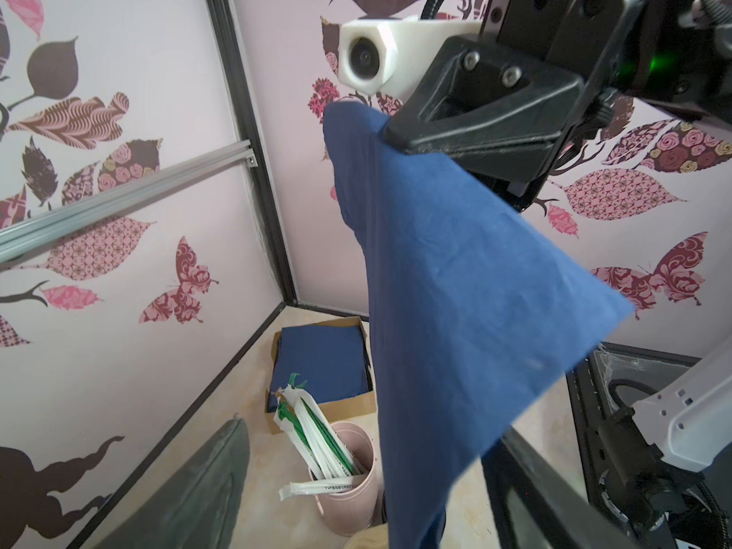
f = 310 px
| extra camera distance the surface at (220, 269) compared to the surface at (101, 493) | 21 centimeters |
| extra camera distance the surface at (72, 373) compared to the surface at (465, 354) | 42 centimeters |
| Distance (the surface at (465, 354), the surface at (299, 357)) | 63 centimeters |
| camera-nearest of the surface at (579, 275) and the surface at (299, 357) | The surface at (579, 275) |
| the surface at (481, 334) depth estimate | 7 centimeters |
